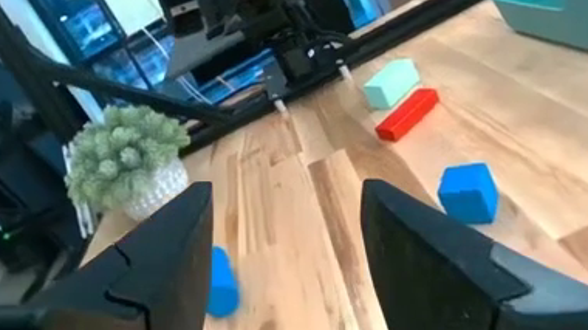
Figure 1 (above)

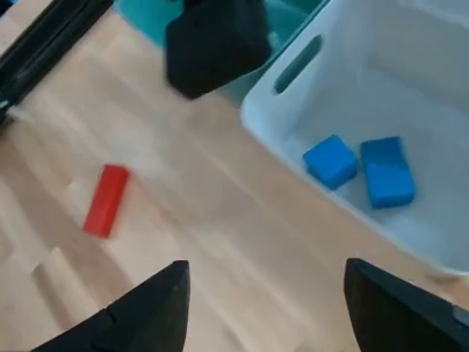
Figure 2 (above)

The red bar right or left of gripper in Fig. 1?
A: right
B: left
A

